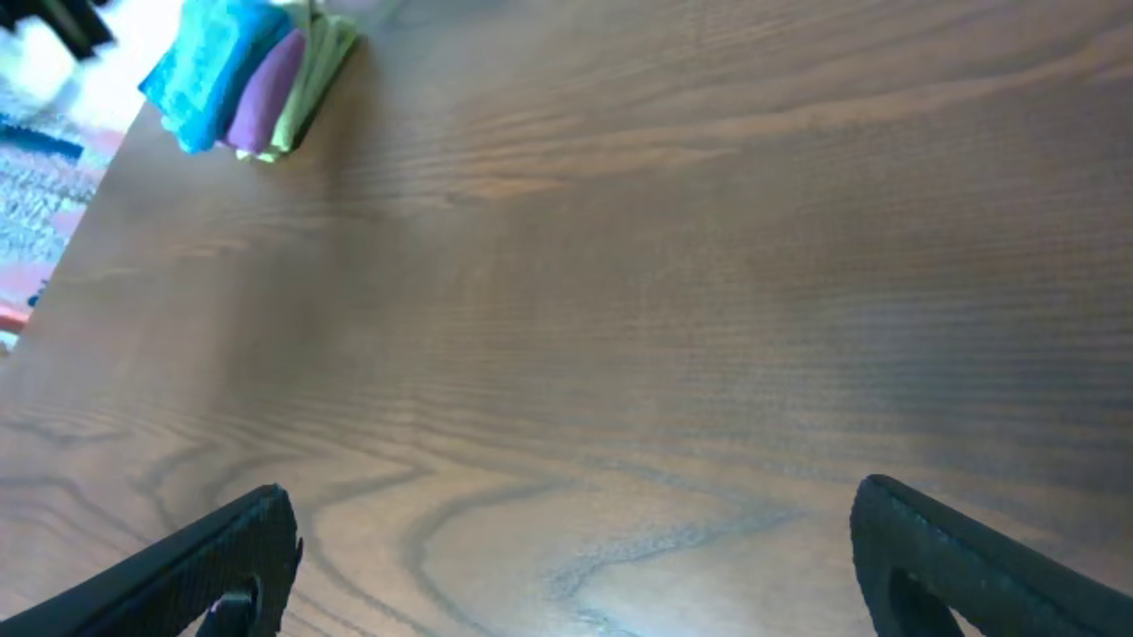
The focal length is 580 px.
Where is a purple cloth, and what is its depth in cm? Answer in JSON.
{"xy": [273, 78], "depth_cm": 53.5}
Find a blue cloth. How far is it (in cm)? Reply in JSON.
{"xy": [231, 32], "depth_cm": 52.9}
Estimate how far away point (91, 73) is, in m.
0.998
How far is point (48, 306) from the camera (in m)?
0.764
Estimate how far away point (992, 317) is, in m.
0.214
